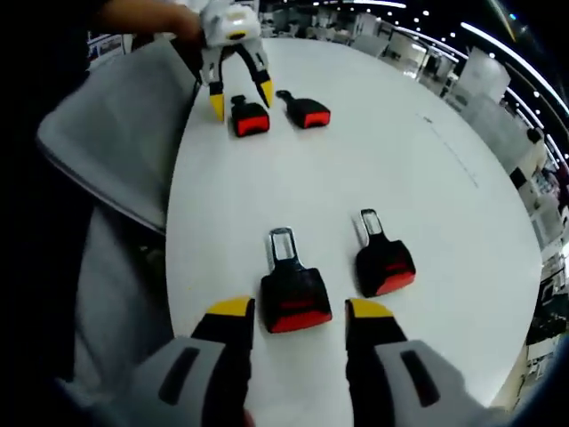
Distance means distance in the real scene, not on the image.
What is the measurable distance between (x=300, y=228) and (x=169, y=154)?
0.775ft

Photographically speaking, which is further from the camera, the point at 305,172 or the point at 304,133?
the point at 304,133

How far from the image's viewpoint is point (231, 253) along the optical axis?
166 millimetres

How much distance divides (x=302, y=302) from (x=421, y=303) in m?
0.140

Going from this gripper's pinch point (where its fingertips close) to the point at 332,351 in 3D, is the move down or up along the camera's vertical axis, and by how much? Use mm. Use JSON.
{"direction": "down", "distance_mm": 53}

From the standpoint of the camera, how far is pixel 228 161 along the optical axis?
0.732ft

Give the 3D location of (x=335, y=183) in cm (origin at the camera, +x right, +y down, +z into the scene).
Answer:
(5.4, -4.1, 21.9)

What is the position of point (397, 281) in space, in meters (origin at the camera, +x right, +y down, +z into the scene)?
(0.095, 0.056, 0.140)

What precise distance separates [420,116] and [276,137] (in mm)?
468

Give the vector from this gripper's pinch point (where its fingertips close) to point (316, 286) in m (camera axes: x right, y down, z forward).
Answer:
(0.015, -0.012, 0.005)

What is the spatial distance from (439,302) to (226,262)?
0.240 metres

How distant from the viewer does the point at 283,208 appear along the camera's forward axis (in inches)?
7.66

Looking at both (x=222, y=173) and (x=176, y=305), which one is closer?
(x=176, y=305)

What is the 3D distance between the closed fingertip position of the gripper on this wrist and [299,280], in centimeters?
1.8

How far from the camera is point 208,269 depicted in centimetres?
15.6

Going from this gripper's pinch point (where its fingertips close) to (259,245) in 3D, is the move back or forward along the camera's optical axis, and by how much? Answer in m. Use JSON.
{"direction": "forward", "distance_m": 0.047}

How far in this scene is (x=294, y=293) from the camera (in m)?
0.127

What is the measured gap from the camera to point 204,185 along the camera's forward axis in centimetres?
20.2

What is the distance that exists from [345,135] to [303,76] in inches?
12.34

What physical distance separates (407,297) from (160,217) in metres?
0.287

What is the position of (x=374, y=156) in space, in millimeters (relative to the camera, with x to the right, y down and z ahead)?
(128, -94, 255)

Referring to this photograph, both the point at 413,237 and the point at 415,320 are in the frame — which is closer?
the point at 415,320

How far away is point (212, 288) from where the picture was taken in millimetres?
148

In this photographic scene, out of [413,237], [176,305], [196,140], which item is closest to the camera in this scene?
[176,305]

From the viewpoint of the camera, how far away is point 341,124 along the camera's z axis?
0.957 ft

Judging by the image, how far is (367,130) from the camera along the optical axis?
11.55 inches

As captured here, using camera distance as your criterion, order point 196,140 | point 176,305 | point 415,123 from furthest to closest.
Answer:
point 415,123
point 196,140
point 176,305
